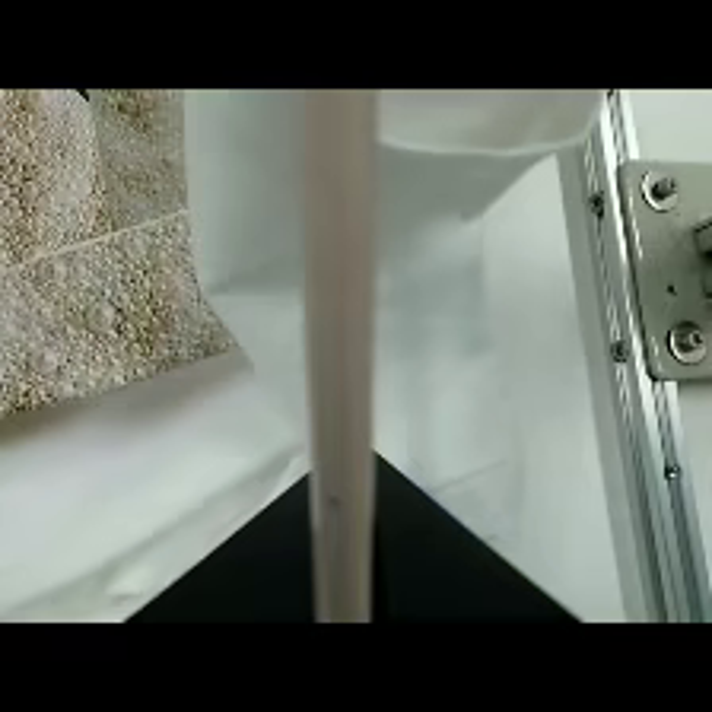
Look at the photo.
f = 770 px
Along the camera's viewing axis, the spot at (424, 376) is 32.1 cm out.
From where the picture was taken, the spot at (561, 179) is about 35.8 cm away.
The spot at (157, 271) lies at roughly 28.1 cm from the camera.
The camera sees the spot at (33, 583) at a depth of 26.2 cm.
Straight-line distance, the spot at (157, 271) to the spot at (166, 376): 3.9 cm.
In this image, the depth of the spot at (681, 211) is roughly 35.5 cm.
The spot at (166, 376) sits 28.6 cm from the camera.
